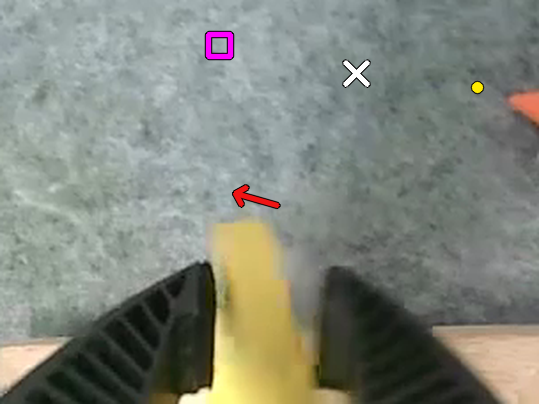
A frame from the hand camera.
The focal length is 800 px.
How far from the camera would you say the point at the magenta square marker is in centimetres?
Around 17.6 centimetres.
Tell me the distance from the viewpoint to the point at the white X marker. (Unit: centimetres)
16.5 centimetres from the camera.
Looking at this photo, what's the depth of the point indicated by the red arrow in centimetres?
I'd estimate 17.6 centimetres.
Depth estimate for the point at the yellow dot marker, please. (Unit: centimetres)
15.6 centimetres, roughly.
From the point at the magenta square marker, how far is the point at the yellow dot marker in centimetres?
Roughly 5.7 centimetres in a straight line.
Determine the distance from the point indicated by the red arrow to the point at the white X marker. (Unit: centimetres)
3.8 centimetres or so.
